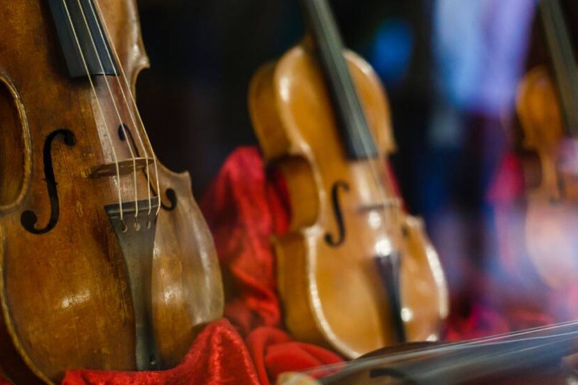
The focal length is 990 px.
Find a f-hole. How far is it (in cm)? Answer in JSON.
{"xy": [50, 184], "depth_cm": 65.6}
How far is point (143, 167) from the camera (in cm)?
68.9
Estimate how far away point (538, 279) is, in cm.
96.9
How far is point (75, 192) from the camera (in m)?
0.662
